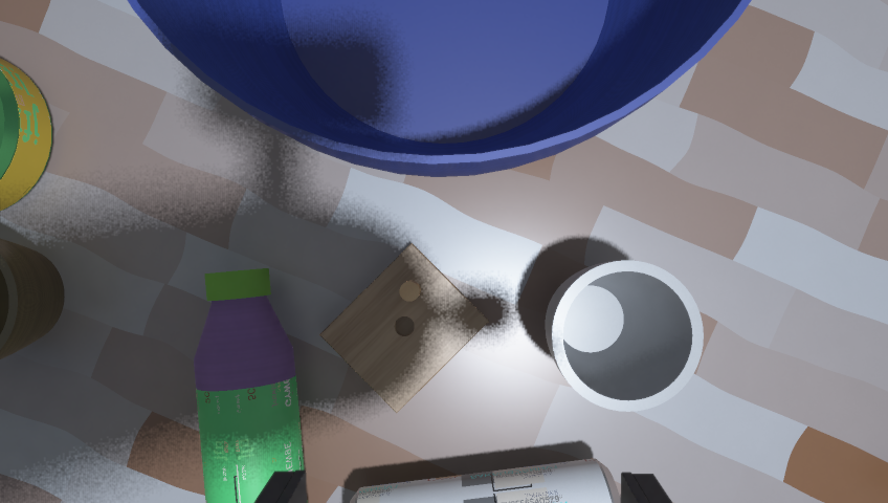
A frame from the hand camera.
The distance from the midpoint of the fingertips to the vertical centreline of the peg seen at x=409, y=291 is 4.0 cm.
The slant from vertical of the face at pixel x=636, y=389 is 3 deg.
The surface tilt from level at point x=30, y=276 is 83 deg.
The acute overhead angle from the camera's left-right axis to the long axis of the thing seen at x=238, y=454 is 85 deg.
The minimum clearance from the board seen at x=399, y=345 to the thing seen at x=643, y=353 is 2.9 cm.
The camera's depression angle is 89 deg.
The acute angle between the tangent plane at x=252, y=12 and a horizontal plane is 70 deg.
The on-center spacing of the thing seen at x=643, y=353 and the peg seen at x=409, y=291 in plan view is 9.2 cm.
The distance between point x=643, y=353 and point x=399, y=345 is 11.8 cm.
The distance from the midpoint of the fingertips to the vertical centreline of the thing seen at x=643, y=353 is 7.0 cm.
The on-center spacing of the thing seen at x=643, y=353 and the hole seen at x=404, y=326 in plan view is 9.5 cm.
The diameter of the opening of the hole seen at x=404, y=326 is 1.0 cm.
